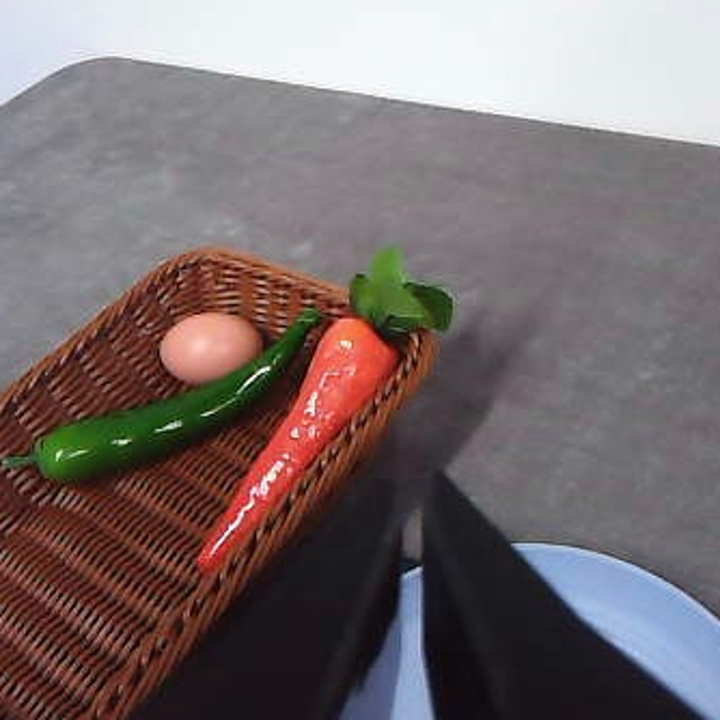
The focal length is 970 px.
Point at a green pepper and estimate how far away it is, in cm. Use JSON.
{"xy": [85, 449], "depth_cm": 49.3}
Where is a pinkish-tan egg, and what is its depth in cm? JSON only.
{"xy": [210, 345], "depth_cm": 53.1}
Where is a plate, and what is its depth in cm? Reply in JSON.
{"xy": [637, 611], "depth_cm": 40.3}
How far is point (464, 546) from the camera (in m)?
0.098
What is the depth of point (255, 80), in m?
0.909
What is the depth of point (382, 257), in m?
0.477
